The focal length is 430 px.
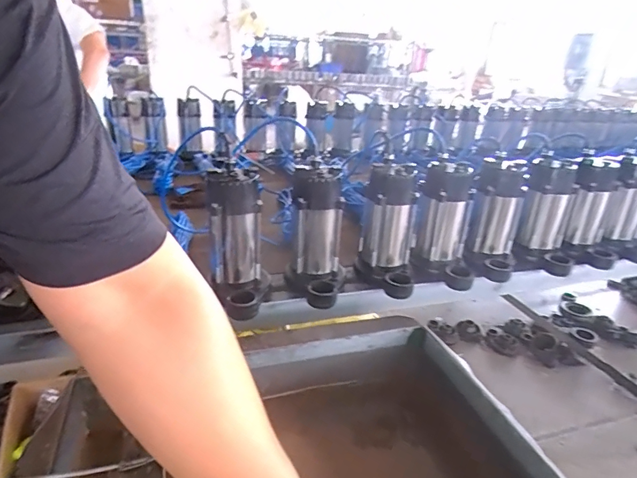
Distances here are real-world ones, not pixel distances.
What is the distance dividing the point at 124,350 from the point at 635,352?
2295 millimetres

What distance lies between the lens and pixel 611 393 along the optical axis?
1.61m

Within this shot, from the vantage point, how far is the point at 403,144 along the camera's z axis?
189.9 cm

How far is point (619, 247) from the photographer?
1.04 meters

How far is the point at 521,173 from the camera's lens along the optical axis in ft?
2.84

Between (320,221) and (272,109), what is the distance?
1017mm

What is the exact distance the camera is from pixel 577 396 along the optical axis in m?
1.63

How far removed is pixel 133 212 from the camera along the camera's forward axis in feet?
0.93

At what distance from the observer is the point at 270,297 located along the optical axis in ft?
2.69

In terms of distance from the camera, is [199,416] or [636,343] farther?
[636,343]

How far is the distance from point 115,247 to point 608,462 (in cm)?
174.8

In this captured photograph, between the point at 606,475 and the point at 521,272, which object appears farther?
the point at 606,475

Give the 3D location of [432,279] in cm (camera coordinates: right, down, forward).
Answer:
(23.1, 8.2, 86.8)

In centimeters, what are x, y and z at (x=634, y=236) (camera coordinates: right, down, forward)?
(78.1, -0.6, 105.5)

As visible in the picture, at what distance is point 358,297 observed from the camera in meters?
0.85

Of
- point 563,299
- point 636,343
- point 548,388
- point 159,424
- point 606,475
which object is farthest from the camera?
point 563,299

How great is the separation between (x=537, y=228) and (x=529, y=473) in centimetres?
60.0

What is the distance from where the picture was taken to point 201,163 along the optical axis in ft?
5.17

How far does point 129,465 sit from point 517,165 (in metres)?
0.84

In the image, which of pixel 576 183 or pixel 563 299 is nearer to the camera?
pixel 576 183

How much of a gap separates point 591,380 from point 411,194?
4.666 ft

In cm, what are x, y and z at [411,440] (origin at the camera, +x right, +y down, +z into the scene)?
(15.5, 33.5, 70.8)

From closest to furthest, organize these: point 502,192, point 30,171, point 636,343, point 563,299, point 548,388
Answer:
point 30,171 → point 502,192 → point 548,388 → point 636,343 → point 563,299
